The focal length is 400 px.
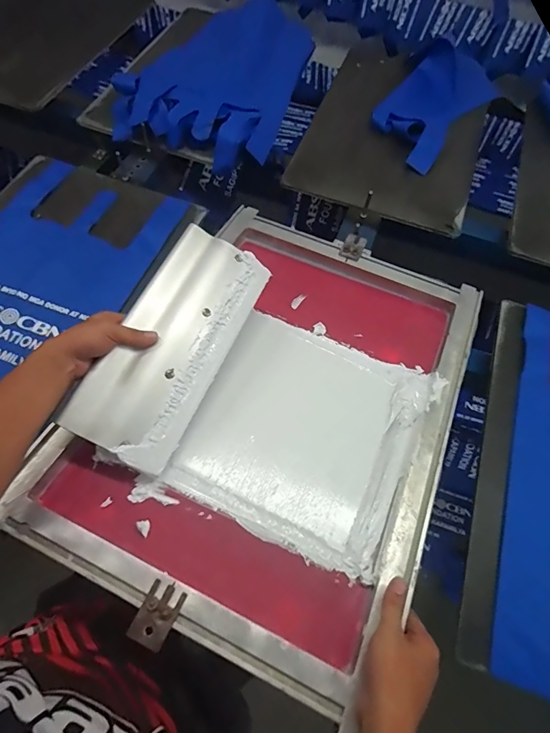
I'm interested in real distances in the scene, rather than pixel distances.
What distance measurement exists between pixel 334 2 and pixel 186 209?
1852mm

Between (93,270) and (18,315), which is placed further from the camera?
(93,270)

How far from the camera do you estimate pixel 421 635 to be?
401 mm

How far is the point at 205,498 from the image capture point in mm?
510

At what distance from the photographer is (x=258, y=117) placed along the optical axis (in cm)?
90.6

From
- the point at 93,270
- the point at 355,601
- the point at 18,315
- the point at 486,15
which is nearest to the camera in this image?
the point at 355,601

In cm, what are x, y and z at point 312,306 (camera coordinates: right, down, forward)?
(6.6, -10.5, 70.8)

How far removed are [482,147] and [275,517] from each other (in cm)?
236.3

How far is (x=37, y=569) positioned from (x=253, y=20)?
132.8cm

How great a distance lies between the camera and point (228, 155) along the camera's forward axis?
880 millimetres

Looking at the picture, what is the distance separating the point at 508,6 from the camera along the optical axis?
5.611 feet

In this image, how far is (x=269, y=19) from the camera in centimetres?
107.1

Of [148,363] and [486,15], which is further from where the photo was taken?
[486,15]

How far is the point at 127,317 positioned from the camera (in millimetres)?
533

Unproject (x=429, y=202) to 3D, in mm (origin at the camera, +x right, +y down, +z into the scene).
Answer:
(339, -360, 889)

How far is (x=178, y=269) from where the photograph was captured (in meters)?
0.564

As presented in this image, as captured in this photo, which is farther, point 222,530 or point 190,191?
point 190,191

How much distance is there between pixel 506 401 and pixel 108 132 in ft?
3.349

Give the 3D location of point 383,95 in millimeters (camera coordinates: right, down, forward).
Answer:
(276, -689, 1029)

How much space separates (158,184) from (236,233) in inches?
12.49

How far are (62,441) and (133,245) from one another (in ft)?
1.460

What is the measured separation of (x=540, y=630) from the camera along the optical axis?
0.577 m

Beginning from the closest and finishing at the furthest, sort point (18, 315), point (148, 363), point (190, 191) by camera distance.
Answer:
1. point (148, 363)
2. point (18, 315)
3. point (190, 191)
